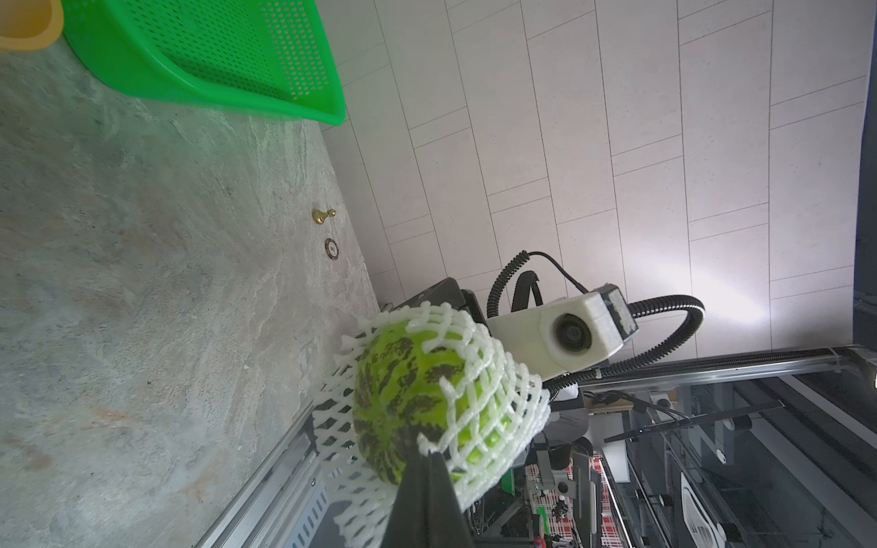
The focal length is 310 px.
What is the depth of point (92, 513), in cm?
21.8
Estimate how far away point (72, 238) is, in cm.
23.7
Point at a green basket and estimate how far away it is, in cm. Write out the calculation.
Pixel: (223, 54)
Endpoints: (83, 62), (333, 62)
Span in pixels = 333 − 83 = 250 px
True span ≈ 32.6 cm
Distance from the camera = focal length × true span / span in pixels = 310 × 32.6 / 250 = 40.4 cm
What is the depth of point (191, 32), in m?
0.370
